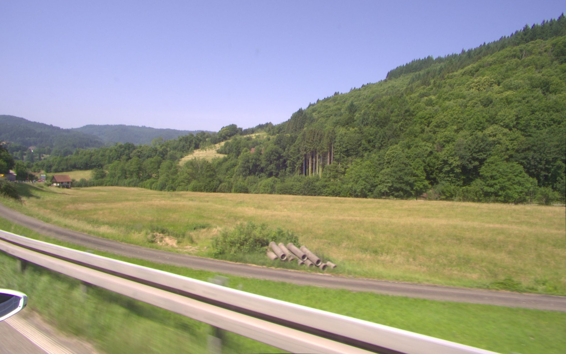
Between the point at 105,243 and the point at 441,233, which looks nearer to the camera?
the point at 105,243

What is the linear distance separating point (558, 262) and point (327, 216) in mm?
35224

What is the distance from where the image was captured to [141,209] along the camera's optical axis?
68.3 m

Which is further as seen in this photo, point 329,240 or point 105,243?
point 329,240

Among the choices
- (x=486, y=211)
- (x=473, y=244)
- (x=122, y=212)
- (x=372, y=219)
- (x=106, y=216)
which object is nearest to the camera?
(x=473, y=244)

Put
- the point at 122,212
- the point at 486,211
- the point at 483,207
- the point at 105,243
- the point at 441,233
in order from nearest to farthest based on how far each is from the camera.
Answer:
1. the point at 105,243
2. the point at 441,233
3. the point at 122,212
4. the point at 486,211
5. the point at 483,207

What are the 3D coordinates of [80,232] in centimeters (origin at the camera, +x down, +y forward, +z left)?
(498, 2968, 2083)

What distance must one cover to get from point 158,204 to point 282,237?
57030 mm

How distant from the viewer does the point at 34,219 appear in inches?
1261

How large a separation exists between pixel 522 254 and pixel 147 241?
145 ft

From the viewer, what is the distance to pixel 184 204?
7834 centimetres

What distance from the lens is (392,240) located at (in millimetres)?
42295

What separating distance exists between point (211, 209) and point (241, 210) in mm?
7324

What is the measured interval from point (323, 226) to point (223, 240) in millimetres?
25576

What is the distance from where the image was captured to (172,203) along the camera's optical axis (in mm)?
77873

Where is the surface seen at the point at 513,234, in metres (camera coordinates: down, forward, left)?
(7.33, 42.18, -33.61)

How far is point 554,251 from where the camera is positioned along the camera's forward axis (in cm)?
3641

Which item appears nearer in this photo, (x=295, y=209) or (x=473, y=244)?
(x=473, y=244)

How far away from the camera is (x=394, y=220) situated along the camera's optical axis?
54677mm

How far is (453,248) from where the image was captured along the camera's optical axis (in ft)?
126

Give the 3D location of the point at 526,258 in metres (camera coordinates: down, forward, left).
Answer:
(8.77, 34.80, -29.20)

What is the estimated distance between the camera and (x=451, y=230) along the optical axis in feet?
147

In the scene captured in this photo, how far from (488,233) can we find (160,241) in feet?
151
